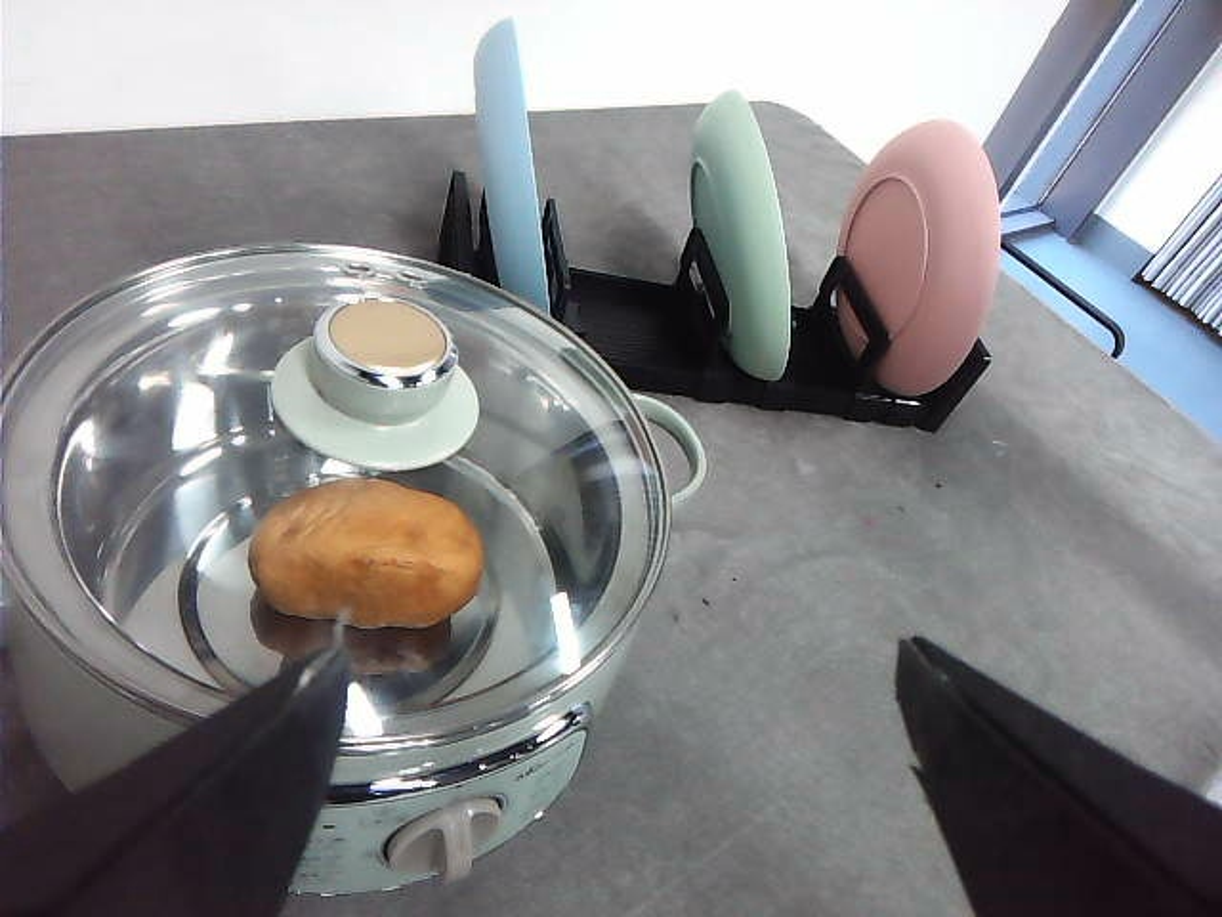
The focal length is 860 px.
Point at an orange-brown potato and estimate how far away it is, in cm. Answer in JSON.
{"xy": [365, 554], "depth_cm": 35.1}
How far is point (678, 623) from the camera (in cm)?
49.8
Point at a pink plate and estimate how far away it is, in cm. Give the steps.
Position in the image: (921, 258)
Opposite edges: (918, 125), (918, 394)
Size in pixels = 394 − 125 = 269 px
True size ≈ 19.0 cm
Depth = focal length × true size / size in pixels = 860 × 19.0 / 269 = 60.7 cm
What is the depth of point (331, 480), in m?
0.411
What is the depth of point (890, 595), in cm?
56.7
